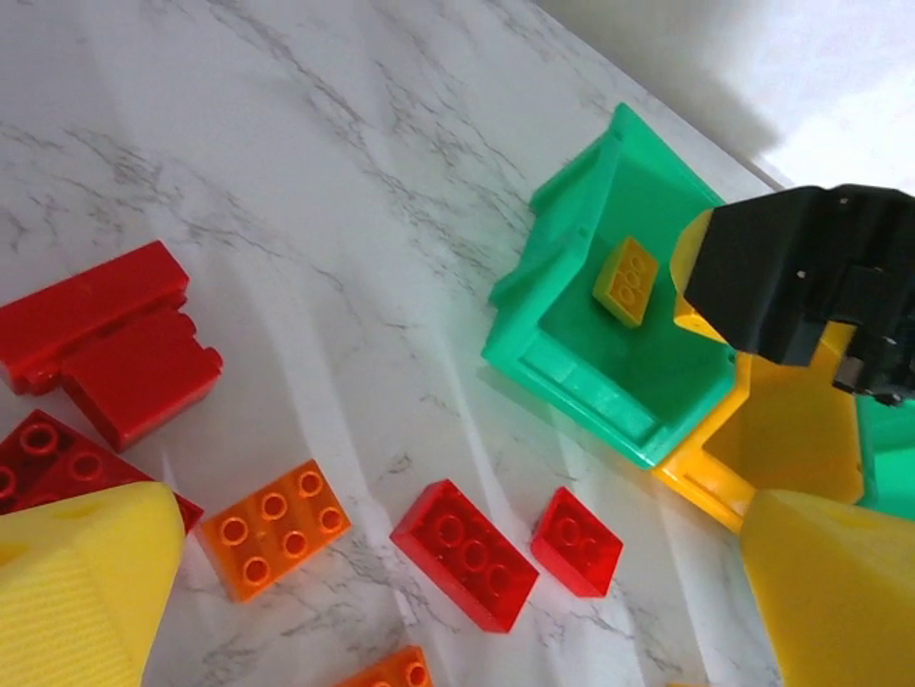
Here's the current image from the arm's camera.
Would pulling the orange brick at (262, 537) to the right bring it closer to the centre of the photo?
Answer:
yes
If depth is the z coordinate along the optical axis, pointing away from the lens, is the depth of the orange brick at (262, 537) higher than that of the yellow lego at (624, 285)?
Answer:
no
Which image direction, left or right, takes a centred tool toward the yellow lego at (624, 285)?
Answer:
right
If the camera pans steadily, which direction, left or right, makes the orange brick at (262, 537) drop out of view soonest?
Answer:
right
